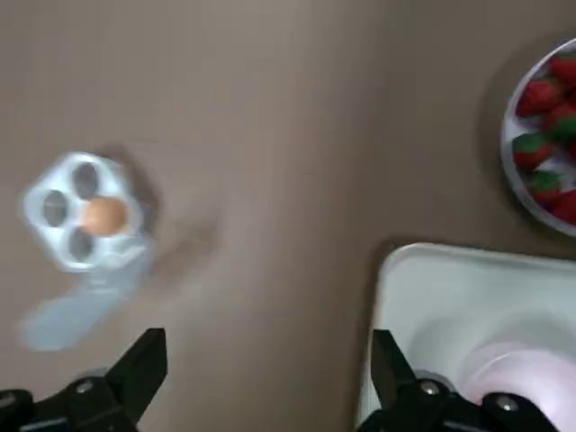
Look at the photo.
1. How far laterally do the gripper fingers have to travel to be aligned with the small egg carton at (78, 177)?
Left 222 millimetres
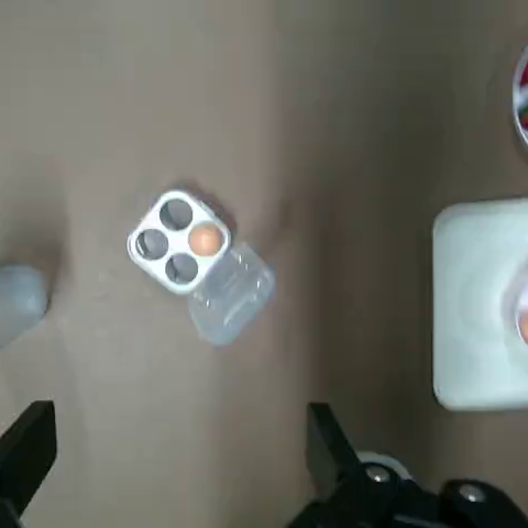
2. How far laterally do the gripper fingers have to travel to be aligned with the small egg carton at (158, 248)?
Left 57 millimetres
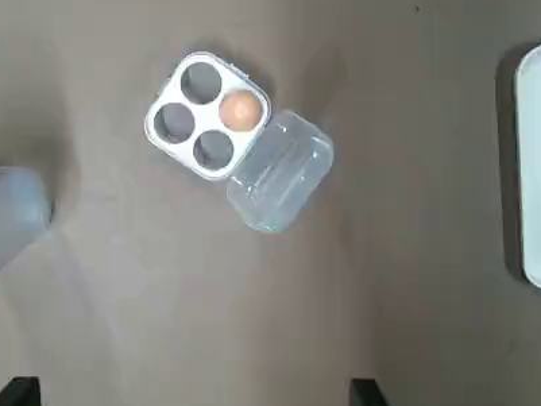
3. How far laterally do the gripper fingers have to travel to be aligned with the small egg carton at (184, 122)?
Left 41 millimetres
